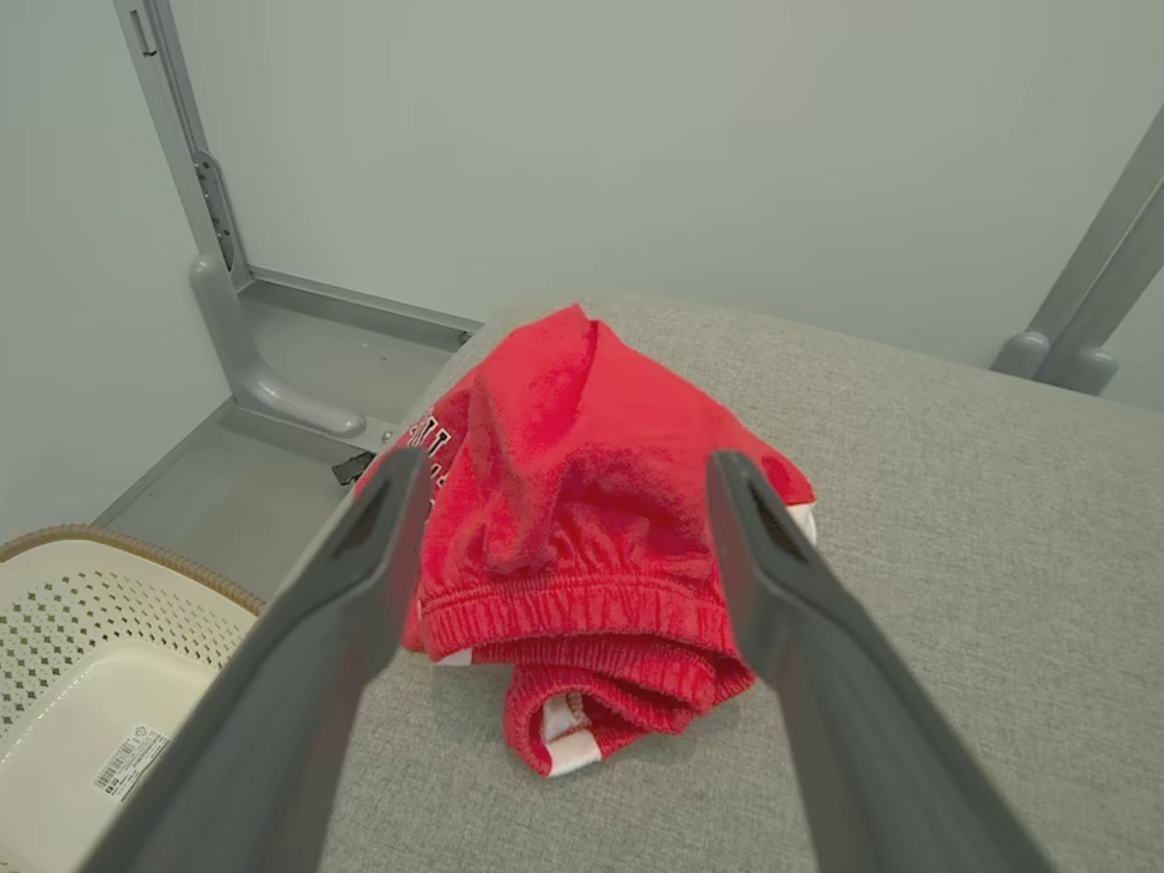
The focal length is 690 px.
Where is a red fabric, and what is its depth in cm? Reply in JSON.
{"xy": [570, 585], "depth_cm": 20.4}
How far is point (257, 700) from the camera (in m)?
0.065
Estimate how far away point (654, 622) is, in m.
0.213
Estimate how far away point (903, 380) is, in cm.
41.3
